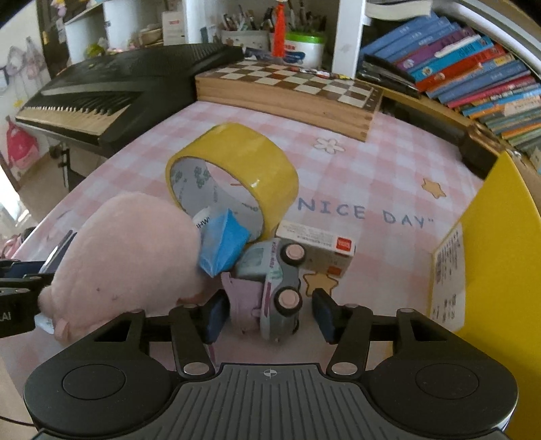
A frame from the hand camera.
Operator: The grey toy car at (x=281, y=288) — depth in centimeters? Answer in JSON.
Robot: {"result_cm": 11.6}
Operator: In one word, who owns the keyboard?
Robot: Unknown
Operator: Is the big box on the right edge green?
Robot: No, the big box on the right edge is yellow.
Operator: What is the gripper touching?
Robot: It seems to have its black jaws around a small grey object with dark wheels.
